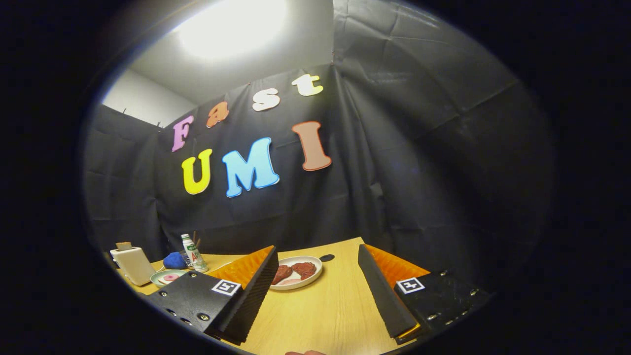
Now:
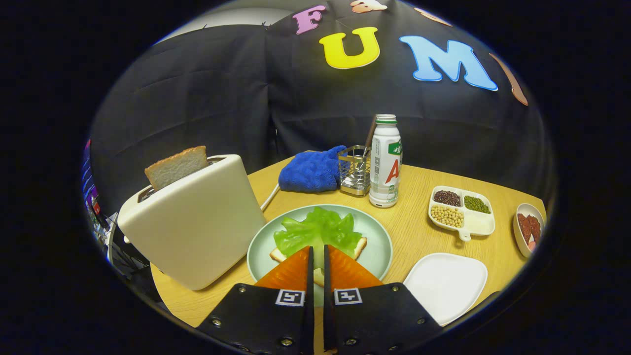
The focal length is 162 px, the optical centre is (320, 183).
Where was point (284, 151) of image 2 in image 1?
hidden
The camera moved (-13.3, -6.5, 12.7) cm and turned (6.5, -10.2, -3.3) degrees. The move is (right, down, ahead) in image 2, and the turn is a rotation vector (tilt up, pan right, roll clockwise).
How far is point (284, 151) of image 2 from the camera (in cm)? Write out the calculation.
Match in image 1: hidden, so can't triangulate
Depth by eye ≈ 106.3 cm
